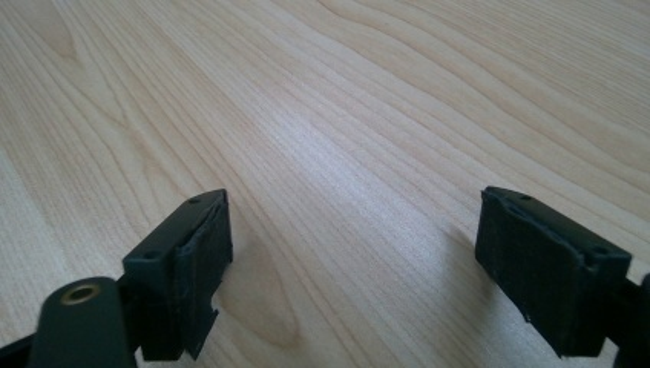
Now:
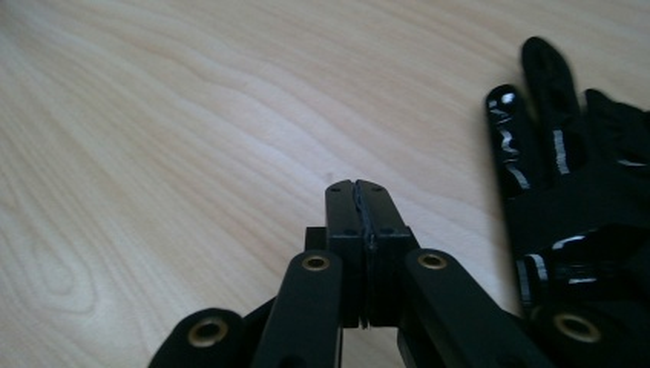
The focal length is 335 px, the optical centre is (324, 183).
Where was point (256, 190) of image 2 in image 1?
[415, 140]
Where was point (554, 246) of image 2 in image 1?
out of view
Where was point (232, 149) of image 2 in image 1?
[379, 91]
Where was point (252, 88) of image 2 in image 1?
[395, 30]
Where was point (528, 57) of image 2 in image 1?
out of view
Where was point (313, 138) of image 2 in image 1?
[476, 92]
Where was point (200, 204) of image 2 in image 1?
[346, 147]
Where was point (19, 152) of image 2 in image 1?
[126, 65]
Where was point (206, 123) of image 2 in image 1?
[345, 60]
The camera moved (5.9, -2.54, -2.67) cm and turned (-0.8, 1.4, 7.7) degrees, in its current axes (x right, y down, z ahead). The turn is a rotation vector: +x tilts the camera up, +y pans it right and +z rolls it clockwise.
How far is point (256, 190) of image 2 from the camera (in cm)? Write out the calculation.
Match in image 1: (415, 140)
Lens distortion: small
Corrected for the turn = (415, 140) rotated by (0.8, -1.4, -7.7) degrees = (400, 124)
Parallax in x = 400 − 256 = 144 px
Pixels from centre = 400 − 324 = 76 px
Depth = (focal length × move right − pixels from centre × move ahead) ÷ parallax = (335 × 5.9 − 76 × (-2.67)) ÷ 144 = (1976.5 − (-202.92)) ÷ 144 = 2179.42 ÷ 144 = 15.1 cm
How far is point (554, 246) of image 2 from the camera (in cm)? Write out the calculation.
Match in image 1: out of view, so can't triangulate
Depth ≈ 11.9 cm
